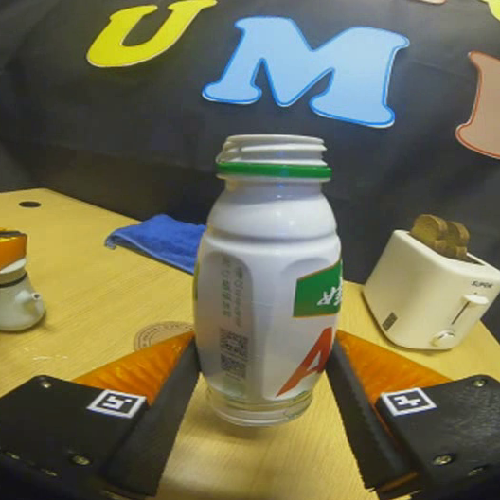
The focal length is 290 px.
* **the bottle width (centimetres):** 5.5
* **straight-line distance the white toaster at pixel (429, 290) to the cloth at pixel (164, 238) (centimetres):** 40.5
